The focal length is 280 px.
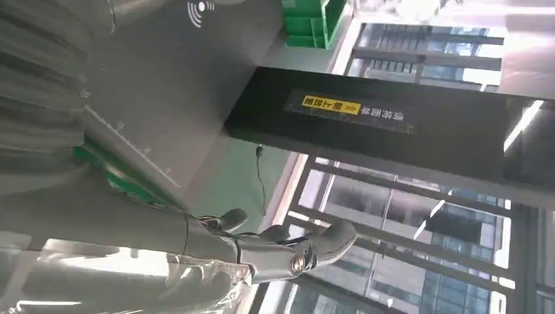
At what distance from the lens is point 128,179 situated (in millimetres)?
359
